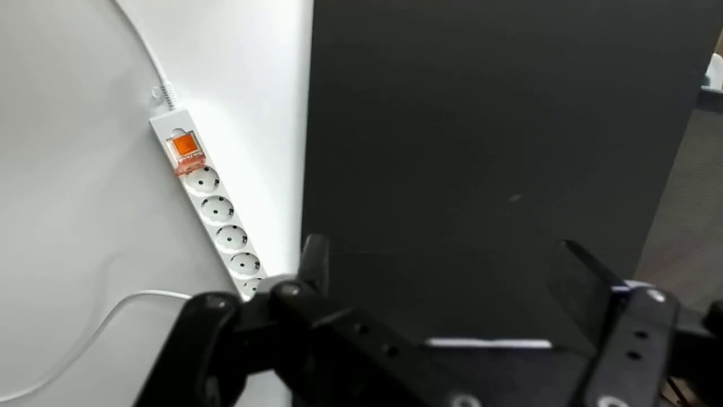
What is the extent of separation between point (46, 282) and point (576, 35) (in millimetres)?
770

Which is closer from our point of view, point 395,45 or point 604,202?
point 395,45

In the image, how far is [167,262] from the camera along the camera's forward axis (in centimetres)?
56.0

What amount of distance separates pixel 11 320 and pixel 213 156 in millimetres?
341

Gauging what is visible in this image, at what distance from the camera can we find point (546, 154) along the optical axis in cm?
62.1

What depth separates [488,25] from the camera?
53.4 centimetres

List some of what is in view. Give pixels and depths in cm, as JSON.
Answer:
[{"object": "main adapter switch", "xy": [184, 143], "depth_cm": 48.0}]

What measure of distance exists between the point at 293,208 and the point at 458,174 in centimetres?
24.3

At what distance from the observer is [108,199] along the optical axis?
513 mm

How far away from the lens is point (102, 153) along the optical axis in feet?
1.62

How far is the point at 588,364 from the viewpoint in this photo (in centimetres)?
8.0

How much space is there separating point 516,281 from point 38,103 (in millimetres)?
705

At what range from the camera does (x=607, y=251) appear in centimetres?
71.7

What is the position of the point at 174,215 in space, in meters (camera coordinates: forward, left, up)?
(0.539, 0.246, -0.012)

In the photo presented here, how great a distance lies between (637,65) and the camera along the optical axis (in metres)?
0.60

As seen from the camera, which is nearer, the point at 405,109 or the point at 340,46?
the point at 340,46

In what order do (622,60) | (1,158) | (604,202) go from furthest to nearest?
1. (604,202)
2. (622,60)
3. (1,158)

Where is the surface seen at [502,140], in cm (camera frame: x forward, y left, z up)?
(59.8, -20.1, 9.4)
